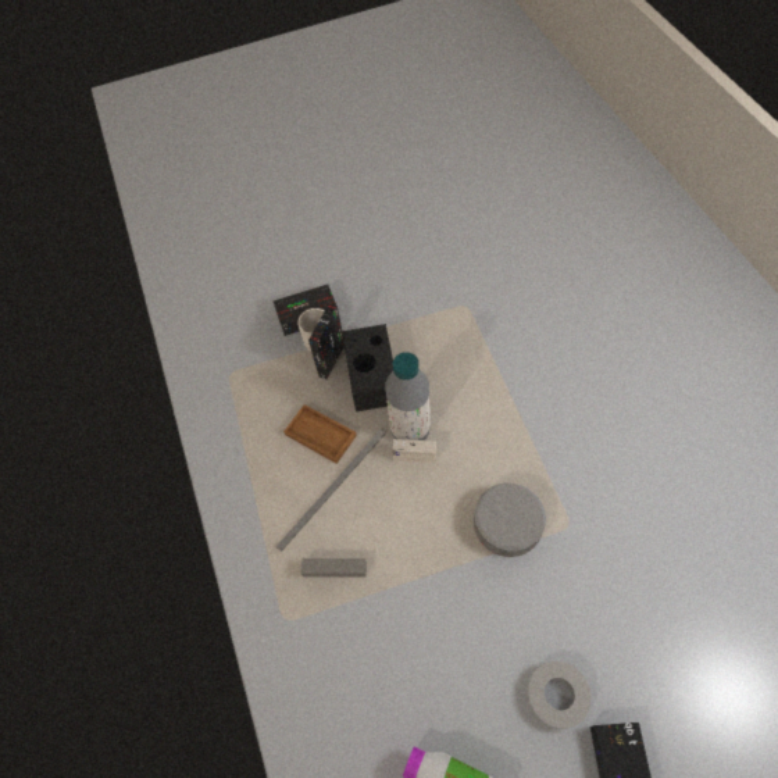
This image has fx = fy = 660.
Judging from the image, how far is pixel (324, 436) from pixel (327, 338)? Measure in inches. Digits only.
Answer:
5.3
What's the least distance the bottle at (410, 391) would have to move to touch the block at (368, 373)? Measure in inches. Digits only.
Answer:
0.5
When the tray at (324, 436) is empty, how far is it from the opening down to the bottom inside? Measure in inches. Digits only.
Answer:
0.3
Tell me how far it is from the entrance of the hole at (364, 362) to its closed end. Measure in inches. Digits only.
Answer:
1.8
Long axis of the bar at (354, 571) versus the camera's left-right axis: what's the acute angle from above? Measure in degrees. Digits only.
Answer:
1
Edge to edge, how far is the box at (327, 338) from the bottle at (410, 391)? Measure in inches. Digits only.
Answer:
4.6
